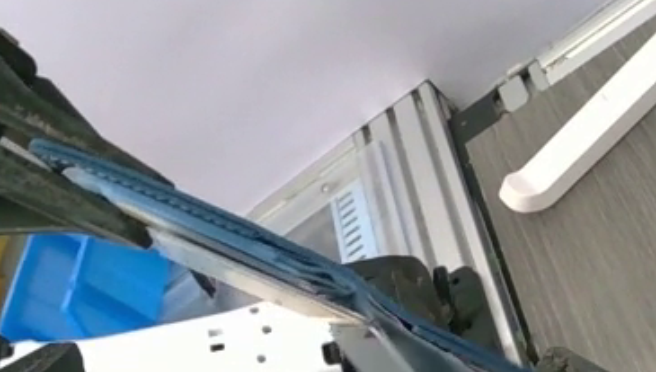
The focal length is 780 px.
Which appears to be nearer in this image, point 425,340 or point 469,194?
point 425,340

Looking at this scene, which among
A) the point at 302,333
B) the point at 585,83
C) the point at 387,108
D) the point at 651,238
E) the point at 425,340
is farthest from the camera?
the point at 387,108

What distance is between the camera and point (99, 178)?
188mm

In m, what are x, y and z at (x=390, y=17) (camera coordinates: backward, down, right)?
(-0.676, -0.141, 0.053)

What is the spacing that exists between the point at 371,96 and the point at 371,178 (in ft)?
0.261

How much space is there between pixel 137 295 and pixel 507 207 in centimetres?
41.7

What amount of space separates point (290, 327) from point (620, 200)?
0.248 meters

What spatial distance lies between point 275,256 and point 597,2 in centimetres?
58.9

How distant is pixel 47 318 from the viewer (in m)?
0.834

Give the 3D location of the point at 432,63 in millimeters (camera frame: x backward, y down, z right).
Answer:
(-717, -108, 94)

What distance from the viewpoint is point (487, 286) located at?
0.564 metres

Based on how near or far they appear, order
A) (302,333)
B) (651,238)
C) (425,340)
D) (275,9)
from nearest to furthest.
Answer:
1. (425,340)
2. (302,333)
3. (651,238)
4. (275,9)

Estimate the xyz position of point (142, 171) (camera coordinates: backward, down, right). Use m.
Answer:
(-0.196, -0.003, -0.047)

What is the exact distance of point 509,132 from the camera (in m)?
0.627

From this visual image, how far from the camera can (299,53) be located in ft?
2.262

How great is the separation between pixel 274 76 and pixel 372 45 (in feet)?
0.298

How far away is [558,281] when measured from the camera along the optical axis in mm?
528

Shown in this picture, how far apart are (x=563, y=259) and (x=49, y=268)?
0.591 m

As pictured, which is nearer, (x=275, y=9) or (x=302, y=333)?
(x=302, y=333)

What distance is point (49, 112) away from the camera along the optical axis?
0.197 meters

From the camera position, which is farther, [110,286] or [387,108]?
[110,286]

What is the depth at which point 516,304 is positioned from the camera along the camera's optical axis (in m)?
0.559

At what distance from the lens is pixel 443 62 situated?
715mm
